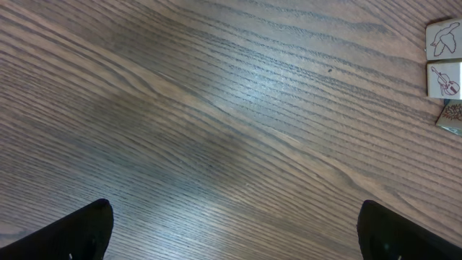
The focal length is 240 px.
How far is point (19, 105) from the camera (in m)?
0.17
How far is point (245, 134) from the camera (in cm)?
19.9
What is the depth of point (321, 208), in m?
0.23
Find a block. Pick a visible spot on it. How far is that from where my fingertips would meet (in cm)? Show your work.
Where the fingertips would meet: pixel (229, 213), depth ≈ 9.5 cm
Block: pixel (443, 71), depth ≈ 19.3 cm
Forward = object depth − fingertip depth = 19.3 − 9.5 = 9.8 cm
Right of the fingertips ≈ 17.7 cm
Down from the fingertips ≈ -8.3 cm
Straight-line distance = √(forward² + right² + down²) = √(9.8² + 17.7² + (-8.3)²) = 21.9 cm
